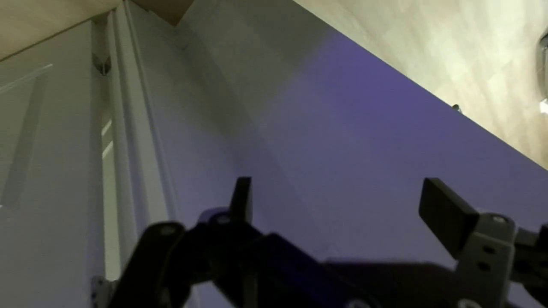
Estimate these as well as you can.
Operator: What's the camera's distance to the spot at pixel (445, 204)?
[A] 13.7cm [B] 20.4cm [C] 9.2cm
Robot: A
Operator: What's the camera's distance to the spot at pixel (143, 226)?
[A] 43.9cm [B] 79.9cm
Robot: A
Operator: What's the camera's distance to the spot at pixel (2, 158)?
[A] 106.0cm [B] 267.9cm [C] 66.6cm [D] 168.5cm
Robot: C
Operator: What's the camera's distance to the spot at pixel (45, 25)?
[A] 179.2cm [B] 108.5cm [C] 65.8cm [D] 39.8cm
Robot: B
